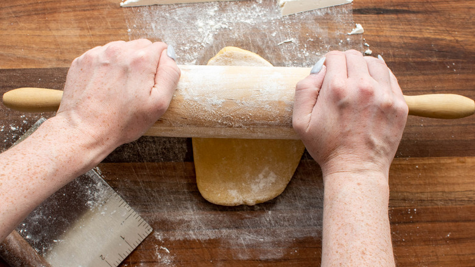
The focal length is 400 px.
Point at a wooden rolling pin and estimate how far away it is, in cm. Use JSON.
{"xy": [237, 102], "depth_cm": 32.1}
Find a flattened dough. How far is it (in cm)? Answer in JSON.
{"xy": [243, 156], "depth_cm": 38.6}
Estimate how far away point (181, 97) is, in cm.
32.2
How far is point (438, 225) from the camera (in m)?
0.40
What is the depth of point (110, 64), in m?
0.31
